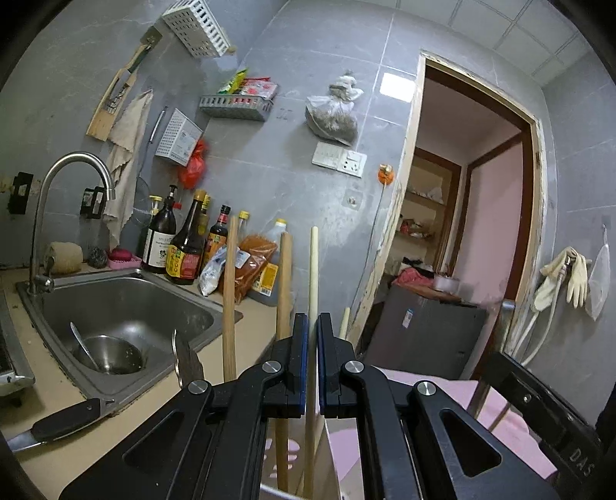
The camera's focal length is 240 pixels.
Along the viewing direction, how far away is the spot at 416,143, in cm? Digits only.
184.5
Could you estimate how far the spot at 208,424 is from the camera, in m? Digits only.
0.058
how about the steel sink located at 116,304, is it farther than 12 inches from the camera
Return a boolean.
true
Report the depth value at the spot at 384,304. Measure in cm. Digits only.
155.9
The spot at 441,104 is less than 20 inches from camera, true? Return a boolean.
false
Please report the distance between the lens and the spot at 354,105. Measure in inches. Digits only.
28.0
